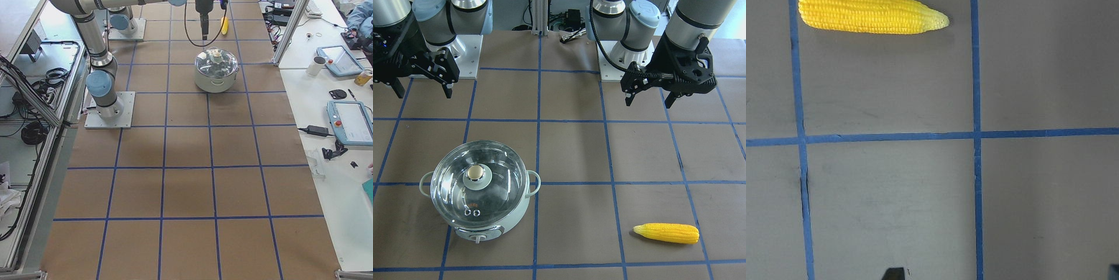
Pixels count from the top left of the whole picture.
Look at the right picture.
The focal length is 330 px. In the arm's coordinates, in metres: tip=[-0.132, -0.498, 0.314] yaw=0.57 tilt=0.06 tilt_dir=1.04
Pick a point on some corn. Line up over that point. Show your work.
Corn: at (869, 20)
Going straight down, the gripper lands at: (975, 177)
Offset right in the picture ≈ -0.130 m
Offset up in the picture ≈ 0.203 m
Picture right, in the arm's axes = (cos(yaw), sin(yaw)) = (cos(0.57), sin(0.57)) = (0.842, 0.540)
Picture up, in the arm's axes = (-sin(yaw), cos(yaw)) = (-0.540, 0.842)
Move = offset right × picture right + offset up × picture up = -0.130 × (0.842, 0.540) + 0.203 × (-0.540, 0.842) = (-0.219, 0.101) m
Target = tip + move = (-0.132, -0.498) + (-0.219, 0.101) = (-0.351, -0.397) m
Distance to move = √((-0.219)² + 0.101²) = 0.241 m
Already lined up (within 0.02 m)? 0.241 ≥ 0.02, so no
